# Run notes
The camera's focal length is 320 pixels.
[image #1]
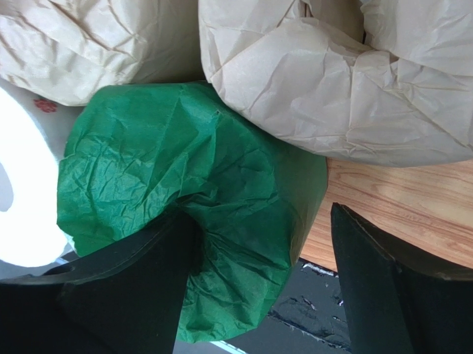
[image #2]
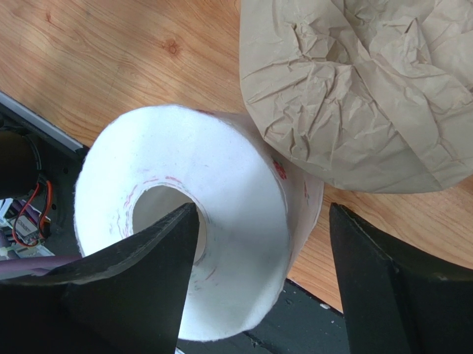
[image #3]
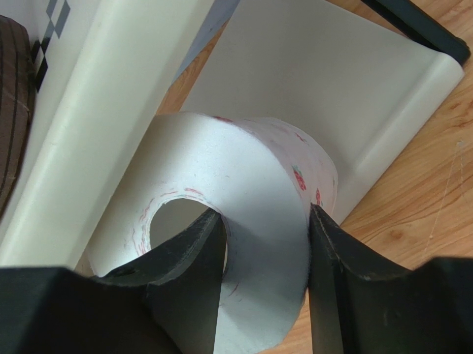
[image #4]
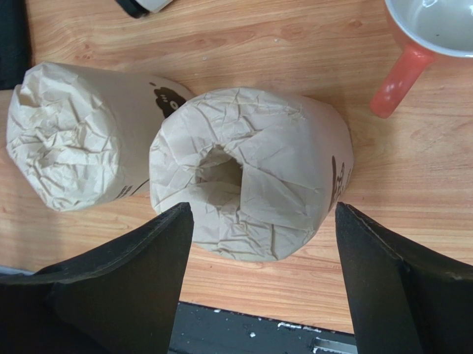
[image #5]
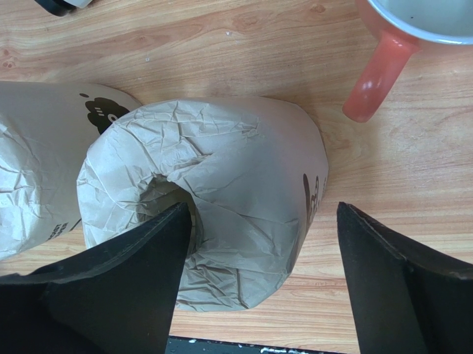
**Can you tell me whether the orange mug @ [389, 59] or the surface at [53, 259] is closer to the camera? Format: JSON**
{"estimate": "orange mug @ [389, 59]"}

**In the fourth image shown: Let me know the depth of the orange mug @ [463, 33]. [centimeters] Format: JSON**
{"estimate_cm": 19.8}

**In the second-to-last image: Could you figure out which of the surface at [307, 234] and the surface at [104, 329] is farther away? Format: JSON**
{"estimate": "surface at [307, 234]"}

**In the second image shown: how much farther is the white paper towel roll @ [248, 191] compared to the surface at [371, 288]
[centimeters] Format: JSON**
{"estimate_cm": 3.7}

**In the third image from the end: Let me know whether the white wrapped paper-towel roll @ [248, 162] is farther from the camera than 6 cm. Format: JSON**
{"estimate": true}

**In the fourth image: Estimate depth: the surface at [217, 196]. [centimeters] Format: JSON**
{"estimate_cm": 18.6}

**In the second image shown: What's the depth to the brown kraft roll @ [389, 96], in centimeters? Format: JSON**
{"estimate_cm": 9.3}

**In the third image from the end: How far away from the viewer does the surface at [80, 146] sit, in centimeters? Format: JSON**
{"estimate_cm": 10.4}

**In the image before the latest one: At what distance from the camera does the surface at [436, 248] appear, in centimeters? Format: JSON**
{"estimate_cm": 23.2}

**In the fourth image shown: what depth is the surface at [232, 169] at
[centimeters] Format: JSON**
{"estimate_cm": 20.0}

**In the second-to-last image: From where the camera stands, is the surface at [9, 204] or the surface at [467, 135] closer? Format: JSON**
{"estimate": "surface at [467, 135]"}

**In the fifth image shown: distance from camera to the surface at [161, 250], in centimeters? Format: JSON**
{"estimate_cm": 11.4}

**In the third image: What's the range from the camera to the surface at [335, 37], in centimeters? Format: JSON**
{"estimate_cm": 26.9}

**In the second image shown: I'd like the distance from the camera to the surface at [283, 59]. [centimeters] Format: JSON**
{"estimate_cm": 10.5}

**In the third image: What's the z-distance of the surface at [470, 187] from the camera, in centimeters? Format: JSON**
{"estimate_cm": 20.8}

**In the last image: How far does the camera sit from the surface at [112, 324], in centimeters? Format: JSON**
{"estimate_cm": 8.1}

